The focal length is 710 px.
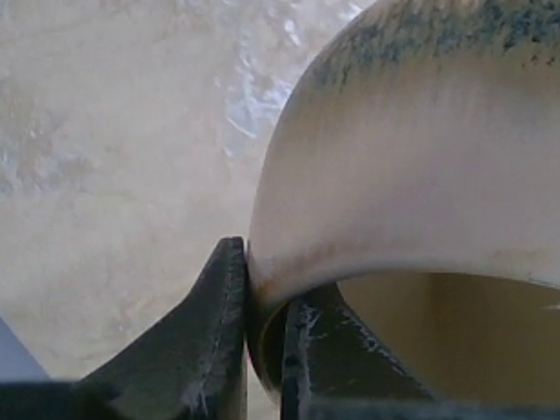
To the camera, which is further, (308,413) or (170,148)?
(170,148)

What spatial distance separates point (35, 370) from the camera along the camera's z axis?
40.6cm

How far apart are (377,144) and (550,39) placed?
1.12 inches

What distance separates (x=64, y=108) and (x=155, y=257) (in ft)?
0.248

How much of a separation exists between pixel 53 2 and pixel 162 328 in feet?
0.665

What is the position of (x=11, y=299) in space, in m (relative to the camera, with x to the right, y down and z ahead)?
(-0.137, 0.045, 0.375)

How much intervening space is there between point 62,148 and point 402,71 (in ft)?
0.751

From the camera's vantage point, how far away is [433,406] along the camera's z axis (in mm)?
34

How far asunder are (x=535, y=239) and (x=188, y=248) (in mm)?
232

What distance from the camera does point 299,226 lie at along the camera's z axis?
10.7cm

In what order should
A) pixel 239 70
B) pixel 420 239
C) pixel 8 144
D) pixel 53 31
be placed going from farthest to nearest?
pixel 8 144 > pixel 53 31 > pixel 239 70 > pixel 420 239

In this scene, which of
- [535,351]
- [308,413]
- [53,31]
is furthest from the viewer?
[53,31]

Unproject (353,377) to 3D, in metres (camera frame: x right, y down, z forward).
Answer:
(0.004, 0.008, 0.035)

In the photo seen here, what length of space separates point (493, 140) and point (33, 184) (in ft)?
0.879

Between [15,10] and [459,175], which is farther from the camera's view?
[15,10]

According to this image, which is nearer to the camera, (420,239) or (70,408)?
(70,408)

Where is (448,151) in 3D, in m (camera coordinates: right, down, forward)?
(0.023, -0.008, 0.094)

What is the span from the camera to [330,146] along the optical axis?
0.350 ft

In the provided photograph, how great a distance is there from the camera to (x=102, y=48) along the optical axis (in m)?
0.266

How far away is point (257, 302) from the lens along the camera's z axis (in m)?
0.111

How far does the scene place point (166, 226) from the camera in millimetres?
305

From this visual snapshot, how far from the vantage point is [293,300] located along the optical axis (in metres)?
0.107

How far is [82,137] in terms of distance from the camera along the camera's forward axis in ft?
0.967
